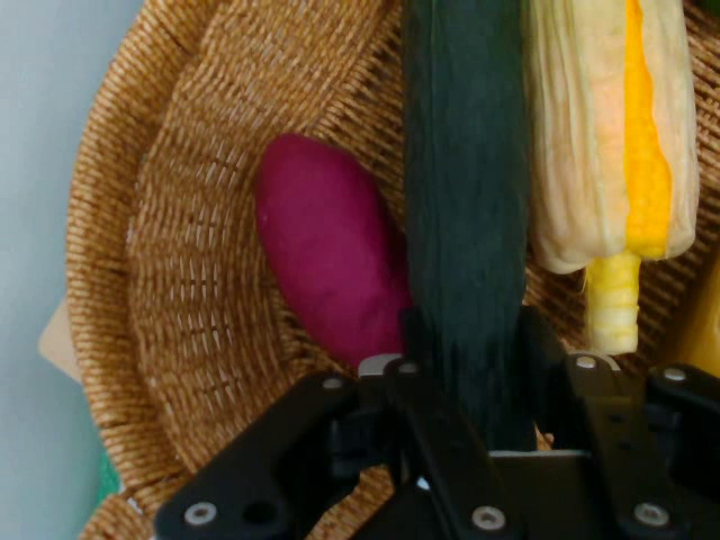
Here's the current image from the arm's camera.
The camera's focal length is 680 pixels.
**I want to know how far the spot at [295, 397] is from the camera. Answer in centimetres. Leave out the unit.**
13.9

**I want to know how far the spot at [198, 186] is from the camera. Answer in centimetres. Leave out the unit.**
25.5

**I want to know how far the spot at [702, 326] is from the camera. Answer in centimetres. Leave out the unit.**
19.8

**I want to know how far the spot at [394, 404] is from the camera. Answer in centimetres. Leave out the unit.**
13.6

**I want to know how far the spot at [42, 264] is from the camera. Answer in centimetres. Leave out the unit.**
45.9

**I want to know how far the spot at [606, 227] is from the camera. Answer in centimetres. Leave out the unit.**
20.5

